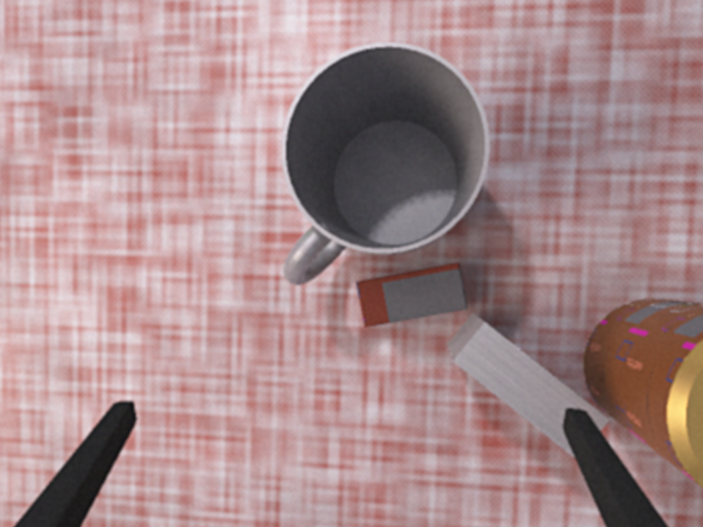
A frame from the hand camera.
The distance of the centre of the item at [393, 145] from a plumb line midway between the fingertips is 3.0 in.
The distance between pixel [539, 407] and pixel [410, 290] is 3.4 in.
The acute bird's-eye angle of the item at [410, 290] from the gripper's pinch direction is 11°.
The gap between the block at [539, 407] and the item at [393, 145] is 1.6 in.
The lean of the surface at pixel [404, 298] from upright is 90°.
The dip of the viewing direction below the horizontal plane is 84°.
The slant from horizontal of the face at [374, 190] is 0°.
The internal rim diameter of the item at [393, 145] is 2.9 in.
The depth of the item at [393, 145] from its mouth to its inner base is 3.6 in.
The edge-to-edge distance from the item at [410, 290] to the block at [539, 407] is 0.2 in.
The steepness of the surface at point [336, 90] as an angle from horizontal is 88°.
